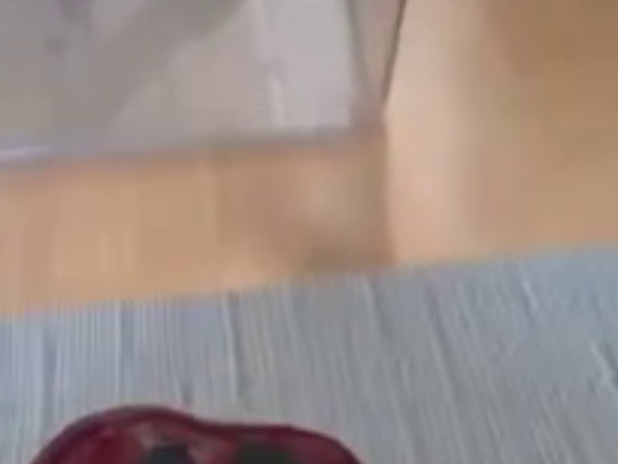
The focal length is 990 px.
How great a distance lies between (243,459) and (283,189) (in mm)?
203

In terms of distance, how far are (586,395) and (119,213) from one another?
0.137 m

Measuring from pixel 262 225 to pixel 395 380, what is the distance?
6.7 cm

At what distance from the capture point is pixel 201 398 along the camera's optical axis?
0.242 meters

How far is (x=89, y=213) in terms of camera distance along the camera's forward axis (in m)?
0.295

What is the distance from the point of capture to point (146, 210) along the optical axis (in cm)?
29.6

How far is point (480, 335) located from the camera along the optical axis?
0.843ft

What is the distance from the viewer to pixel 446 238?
0.284m

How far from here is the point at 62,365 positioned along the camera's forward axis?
0.821ft

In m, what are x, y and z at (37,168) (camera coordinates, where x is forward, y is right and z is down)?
(0.312, -0.087, -0.021)

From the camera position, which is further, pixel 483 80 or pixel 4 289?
pixel 483 80

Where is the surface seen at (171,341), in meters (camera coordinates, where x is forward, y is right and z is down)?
(0.256, -0.036, 0.028)

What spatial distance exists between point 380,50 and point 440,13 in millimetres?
70

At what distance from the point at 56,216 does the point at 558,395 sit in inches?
5.89

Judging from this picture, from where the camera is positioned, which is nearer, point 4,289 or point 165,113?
point 4,289

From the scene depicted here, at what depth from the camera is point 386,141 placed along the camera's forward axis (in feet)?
1.034

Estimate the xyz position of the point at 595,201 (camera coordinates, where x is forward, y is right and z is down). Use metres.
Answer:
(0.292, 0.075, -0.007)

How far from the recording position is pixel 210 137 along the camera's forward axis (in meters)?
0.317

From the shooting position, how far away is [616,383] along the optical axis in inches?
9.66
